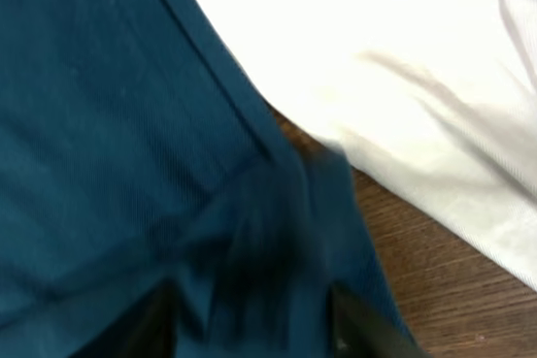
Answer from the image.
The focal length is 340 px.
[request] camera to the blue hem at <270, 246> distance pls
In cm, please. A rough figure will do.
[reply] ~13 cm.
